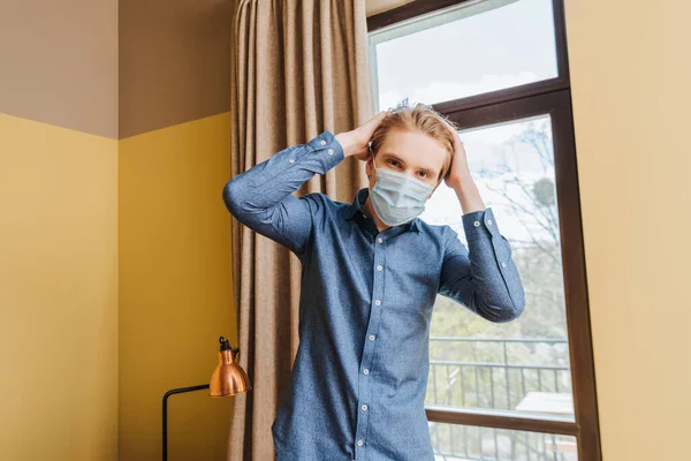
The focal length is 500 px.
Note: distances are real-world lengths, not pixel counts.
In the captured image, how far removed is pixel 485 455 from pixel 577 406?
0.45 metres

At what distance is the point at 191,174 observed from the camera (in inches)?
91.7

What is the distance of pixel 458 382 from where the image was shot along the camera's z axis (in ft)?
6.09

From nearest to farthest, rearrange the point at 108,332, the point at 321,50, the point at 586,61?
the point at 586,61 → the point at 321,50 → the point at 108,332

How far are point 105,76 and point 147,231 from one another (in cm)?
85

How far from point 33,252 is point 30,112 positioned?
623 millimetres

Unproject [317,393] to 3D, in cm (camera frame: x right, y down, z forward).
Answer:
(-6, 35, 106)

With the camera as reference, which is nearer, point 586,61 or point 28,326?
point 586,61

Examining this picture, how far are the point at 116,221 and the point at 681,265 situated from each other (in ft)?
7.91

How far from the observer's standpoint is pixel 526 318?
1.71 metres

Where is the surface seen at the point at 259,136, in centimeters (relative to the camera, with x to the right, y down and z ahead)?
(-33, -36, 193)

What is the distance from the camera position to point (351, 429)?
1004 millimetres

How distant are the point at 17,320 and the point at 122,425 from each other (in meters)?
0.72

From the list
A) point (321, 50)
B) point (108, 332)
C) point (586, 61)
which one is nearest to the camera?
point (586, 61)

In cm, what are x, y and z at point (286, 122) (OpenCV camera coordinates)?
(-23, -42, 193)

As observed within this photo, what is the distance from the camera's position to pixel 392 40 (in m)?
2.01

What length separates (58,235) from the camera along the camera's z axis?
2.27 m

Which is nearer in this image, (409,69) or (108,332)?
(409,69)

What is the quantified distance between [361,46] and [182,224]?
1179 millimetres

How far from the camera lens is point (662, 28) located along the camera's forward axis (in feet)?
4.72

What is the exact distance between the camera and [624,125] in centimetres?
146

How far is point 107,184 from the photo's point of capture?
2523 mm

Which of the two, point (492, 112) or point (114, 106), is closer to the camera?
point (492, 112)
